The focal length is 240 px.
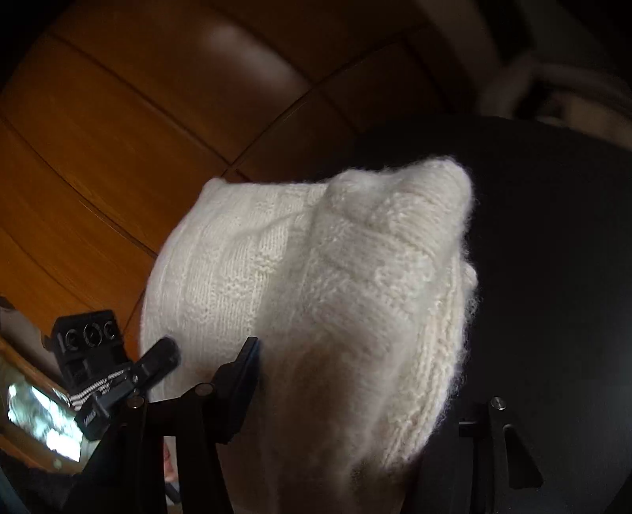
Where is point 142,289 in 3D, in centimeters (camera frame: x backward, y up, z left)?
(-71.4, -5.5, 62.8)

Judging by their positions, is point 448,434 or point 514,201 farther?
point 514,201

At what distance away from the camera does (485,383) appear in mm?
125

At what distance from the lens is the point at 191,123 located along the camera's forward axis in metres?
0.550

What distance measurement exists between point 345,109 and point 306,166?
0.790 ft

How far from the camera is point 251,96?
1.863ft

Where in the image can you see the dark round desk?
(553,237)

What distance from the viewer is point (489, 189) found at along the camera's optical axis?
7.99 inches

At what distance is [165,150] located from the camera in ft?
1.833

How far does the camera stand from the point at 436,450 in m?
0.121

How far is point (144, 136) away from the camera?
0.507 metres

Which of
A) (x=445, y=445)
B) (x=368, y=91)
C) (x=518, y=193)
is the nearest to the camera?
(x=445, y=445)

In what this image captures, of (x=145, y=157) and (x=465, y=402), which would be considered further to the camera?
(x=145, y=157)

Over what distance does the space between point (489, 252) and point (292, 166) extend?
66.4cm

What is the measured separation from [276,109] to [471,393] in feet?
2.595

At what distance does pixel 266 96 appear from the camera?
580 millimetres

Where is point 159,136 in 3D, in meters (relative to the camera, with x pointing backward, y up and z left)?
(-0.528, 0.415, 0.473)

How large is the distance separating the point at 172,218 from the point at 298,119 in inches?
19.78
